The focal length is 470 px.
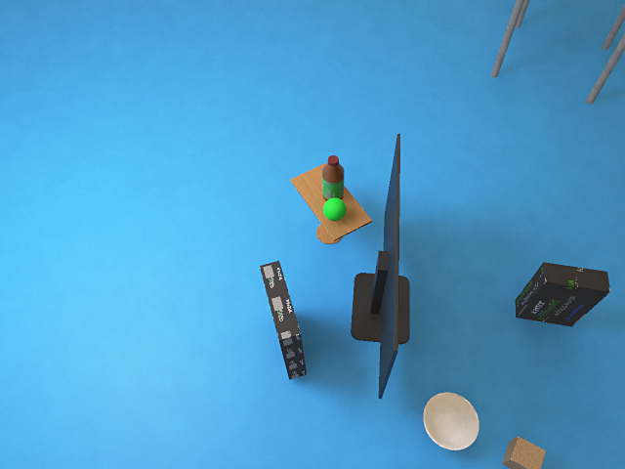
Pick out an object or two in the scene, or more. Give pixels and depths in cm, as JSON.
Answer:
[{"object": "ball", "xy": [334, 209], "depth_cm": 131.9}, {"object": "box", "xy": [522, 454], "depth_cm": 111.9}, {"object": "bowl", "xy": [450, 421], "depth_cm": 123.1}]

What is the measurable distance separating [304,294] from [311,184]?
34.0 cm

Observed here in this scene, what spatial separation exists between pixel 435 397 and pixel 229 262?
739mm

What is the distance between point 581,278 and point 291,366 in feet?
2.537

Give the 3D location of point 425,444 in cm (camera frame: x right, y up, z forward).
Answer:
(28.9, -53.7, 120.7)

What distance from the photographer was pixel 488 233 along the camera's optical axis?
5.084ft

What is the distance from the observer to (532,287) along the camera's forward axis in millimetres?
1279

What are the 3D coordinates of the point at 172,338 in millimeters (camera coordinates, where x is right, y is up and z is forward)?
(-412, -306, 1386)

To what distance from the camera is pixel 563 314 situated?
51.65 inches

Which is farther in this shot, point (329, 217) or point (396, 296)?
point (329, 217)

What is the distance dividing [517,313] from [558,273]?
0.219 m

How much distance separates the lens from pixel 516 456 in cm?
111.7

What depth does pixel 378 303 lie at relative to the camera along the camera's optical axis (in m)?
1.332

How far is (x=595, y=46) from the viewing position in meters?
2.057

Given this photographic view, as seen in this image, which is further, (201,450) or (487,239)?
(487,239)

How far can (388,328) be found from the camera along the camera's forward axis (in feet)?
3.479

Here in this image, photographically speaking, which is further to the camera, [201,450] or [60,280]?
[60,280]

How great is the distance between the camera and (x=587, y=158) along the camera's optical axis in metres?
1.709
